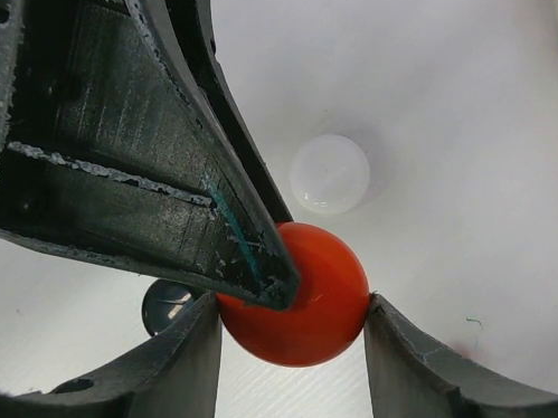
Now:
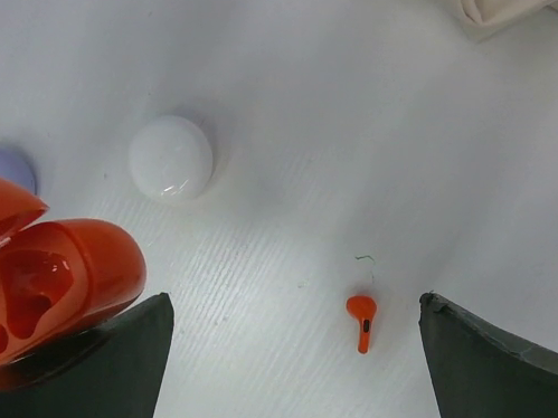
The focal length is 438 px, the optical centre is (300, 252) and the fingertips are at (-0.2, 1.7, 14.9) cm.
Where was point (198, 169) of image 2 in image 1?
[355, 191]
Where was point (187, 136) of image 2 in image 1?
[354, 160]
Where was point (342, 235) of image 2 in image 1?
[458, 293]
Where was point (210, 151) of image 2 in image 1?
[368, 178]
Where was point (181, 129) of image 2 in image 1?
[351, 152]
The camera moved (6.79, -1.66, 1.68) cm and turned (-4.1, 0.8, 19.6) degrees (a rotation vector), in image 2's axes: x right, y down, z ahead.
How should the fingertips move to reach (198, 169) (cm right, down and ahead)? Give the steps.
Same point in image 1: (355, 191)
Lens distortion: small
Corrected for the turn = (355, 191) rotated by (4.1, -0.8, -19.6) degrees = (320, 145)
Parallax in x = 320 - 198 = 122 px
Pixels from centre = 320 - 300 = 20 px
Depth = (focal length · move right - pixels from centre · move ahead) / parallax = (438 · 6.79 - 20 · 1.68) / 122 = (2974.02 - 33.6) / 122 = 2940.42 / 122 = 24.1 cm
Right of the camera = (x - centre x) · depth / focal length = (198 - 300) · 24.1 / 438 = -5.6 cm
Down from the camera = (y - centre y) · depth / focal length = (169 - 252) · 24.1 / 438 = -4.6 cm
From the fingertips = (right, down, depth) - fingertips = (-5.6, -4.6, 24.1) - (-0.2, 1.7, 14.9) = (-5.4, -6.3, 9.2) cm
Between the fingers? no
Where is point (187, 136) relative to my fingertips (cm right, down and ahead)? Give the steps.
Same point in image 1: (354, 160)
Lens distortion: small
Corrected for the turn = (354, 160) rotated by (4.1, -0.8, -19.6) degrees = (309, 115)
Parallax in x = 309 - 187 = 122 px
Pixels from centre = 309 - 300 = 9 px
Depth = (focal length · move right - pixels from centre · move ahead) / parallax = (438 · 6.79 - 9 · 1.68) / 122 = (2974.02 - 15.12) / 122 = 2958.9 / 122 = 24.3 cm
Right of the camera = (x - centre x) · depth / focal length = (187 - 300) · 24.3 / 438 = -6.3 cm
Down from the camera = (y - centre y) · depth / focal length = (136 - 252) · 24.3 / 438 = -6.4 cm
From the fingertips = (right, down, depth) - fingertips = (-6.3, -6.4, 24.3) - (-0.2, 1.7, 14.9) = (-6.1, -8.1, 9.4) cm
Between the fingers? no
